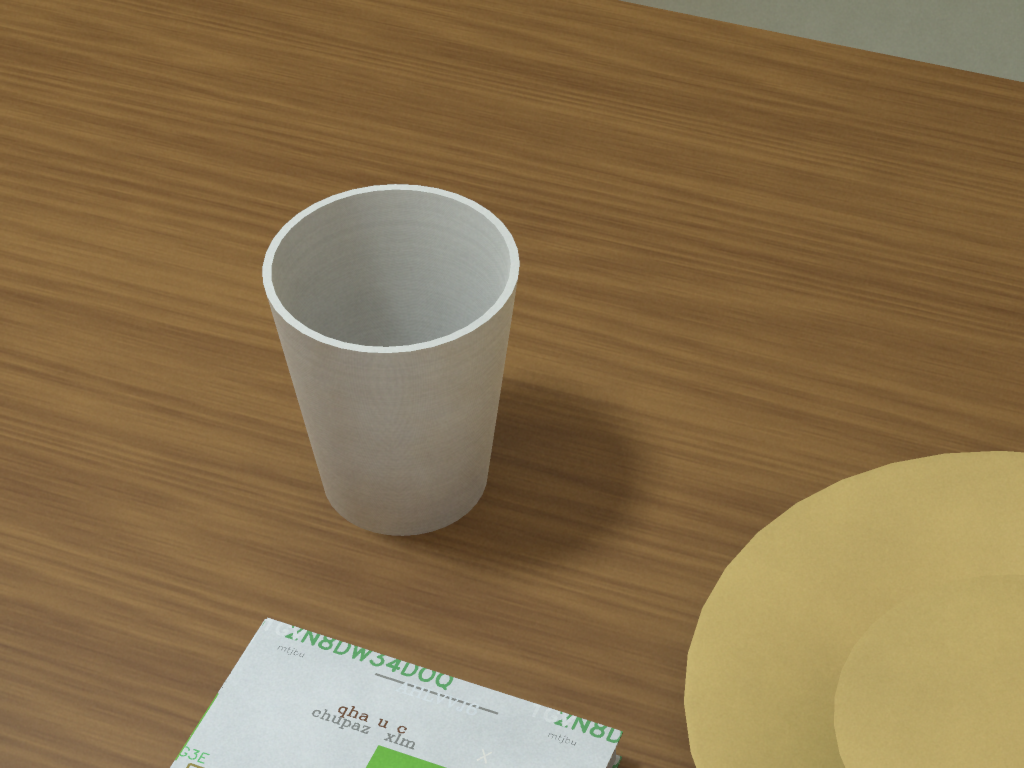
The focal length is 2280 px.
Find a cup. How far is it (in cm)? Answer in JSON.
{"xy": [396, 401], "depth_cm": 76.9}
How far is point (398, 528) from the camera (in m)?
0.826
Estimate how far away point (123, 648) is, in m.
0.794
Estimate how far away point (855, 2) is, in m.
2.651
